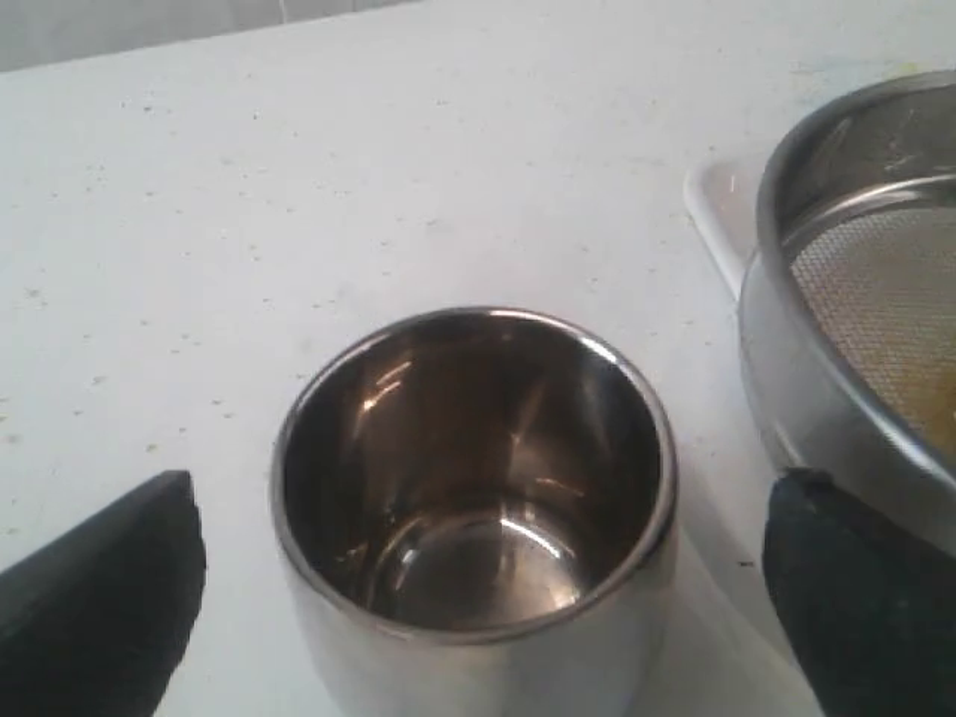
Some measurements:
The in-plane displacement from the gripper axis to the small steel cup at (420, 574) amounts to 1 inch left and 2 inches down.
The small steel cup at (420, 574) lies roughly 3 inches from the fingertips.
